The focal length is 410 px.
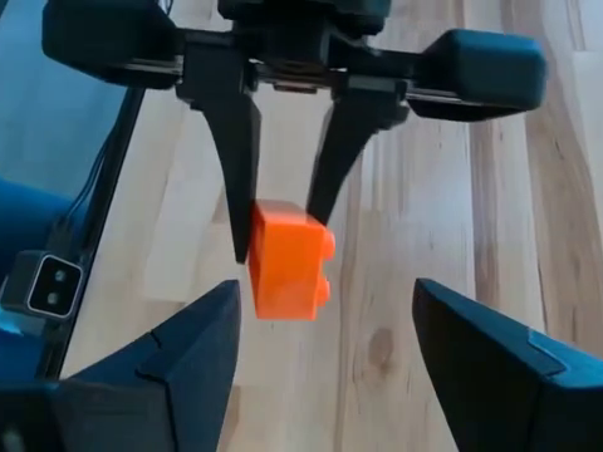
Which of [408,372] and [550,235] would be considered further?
[550,235]

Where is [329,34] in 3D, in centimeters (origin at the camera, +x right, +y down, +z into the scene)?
(1.0, -6.9, 14.7)

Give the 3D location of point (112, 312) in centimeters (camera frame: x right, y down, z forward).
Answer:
(-15.6, 7.1, 32.9)

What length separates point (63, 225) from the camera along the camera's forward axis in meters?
0.332

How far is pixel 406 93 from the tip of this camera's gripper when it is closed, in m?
0.094

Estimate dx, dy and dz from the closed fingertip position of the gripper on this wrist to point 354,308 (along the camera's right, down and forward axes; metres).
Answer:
(0.031, 0.042, 0.194)

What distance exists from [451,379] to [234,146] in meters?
0.123

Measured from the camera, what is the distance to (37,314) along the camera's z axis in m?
0.294

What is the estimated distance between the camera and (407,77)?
15.8 centimetres

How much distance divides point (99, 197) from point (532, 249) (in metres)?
0.364

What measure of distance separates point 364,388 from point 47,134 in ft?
4.527

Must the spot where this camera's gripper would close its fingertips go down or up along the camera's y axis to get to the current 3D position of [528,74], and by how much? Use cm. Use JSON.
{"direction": "up", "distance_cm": 7.4}

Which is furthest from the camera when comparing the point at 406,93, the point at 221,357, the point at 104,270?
the point at 104,270

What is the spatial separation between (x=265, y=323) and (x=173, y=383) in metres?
0.251

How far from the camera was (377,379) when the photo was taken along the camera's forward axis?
283 millimetres

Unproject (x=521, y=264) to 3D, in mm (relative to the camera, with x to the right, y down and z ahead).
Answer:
(160, 28, 298)

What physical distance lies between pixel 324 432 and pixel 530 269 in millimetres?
186

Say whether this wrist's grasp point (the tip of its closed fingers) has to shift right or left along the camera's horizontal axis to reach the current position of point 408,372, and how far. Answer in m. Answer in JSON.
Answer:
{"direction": "right", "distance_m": 0.066}

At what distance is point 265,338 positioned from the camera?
0.998 feet

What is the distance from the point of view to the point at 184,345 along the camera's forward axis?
6.9 cm

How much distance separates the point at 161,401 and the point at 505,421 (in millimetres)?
55

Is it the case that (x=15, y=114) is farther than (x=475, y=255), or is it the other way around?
(x=15, y=114)

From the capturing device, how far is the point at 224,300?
9.1cm

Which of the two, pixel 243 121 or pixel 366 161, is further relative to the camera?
pixel 366 161

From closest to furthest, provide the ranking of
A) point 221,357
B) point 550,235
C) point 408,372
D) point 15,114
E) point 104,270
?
1. point 221,357
2. point 408,372
3. point 550,235
4. point 104,270
5. point 15,114

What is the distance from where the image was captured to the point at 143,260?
34.3cm

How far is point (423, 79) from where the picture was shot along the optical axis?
0.159 metres
